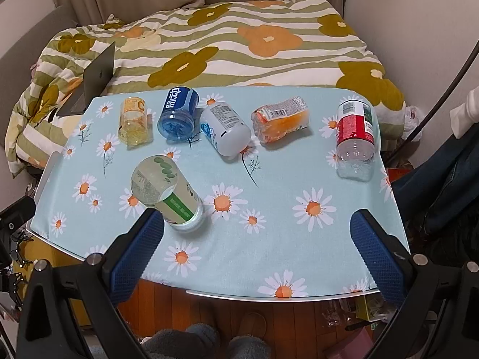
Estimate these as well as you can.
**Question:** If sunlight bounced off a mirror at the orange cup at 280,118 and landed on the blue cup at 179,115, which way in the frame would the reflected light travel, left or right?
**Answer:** left

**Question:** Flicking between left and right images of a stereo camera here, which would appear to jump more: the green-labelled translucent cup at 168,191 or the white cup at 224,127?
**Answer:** the green-labelled translucent cup

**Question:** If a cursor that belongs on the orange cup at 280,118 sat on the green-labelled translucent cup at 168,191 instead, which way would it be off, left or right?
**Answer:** left

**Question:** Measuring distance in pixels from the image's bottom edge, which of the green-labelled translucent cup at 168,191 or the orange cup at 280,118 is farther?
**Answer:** the orange cup

